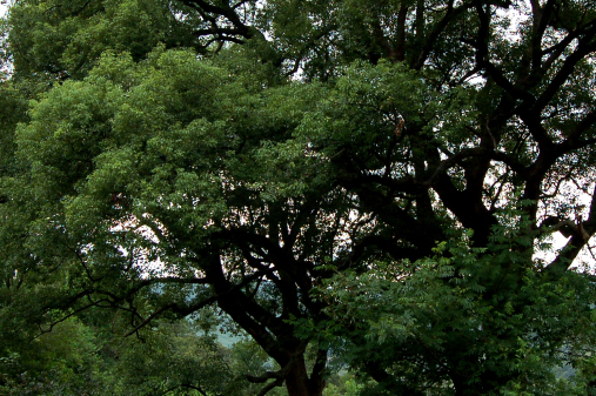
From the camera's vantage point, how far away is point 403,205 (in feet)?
53.3

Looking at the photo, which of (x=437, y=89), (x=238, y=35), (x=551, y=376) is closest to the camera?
(x=551, y=376)

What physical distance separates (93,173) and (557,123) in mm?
9223

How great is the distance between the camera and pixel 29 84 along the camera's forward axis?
47.9 ft

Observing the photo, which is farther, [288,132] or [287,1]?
[287,1]

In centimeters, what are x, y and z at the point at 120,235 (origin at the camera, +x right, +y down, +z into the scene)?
(-261, 54, 1182)

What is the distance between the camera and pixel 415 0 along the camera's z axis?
12.7m

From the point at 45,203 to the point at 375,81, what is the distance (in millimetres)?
5545

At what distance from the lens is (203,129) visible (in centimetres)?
1168

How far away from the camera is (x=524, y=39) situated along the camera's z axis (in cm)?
1513

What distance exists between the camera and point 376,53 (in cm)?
1445

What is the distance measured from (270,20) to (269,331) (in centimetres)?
771

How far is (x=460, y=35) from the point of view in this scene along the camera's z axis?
1467 cm

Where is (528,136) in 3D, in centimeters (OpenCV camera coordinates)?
(481, -127, 1599)

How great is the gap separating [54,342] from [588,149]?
13940mm

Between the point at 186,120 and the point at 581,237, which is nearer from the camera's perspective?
the point at 186,120

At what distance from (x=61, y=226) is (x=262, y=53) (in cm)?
497

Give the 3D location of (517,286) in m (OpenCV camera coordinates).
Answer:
(3.41, 1.36, 12.04)

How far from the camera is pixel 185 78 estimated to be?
12.1 meters

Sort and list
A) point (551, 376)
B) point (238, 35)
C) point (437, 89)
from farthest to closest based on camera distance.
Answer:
point (238, 35) > point (437, 89) > point (551, 376)

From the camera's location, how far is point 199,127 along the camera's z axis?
38.4 feet

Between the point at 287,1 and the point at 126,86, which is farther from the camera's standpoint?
the point at 287,1

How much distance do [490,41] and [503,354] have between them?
22.8 ft
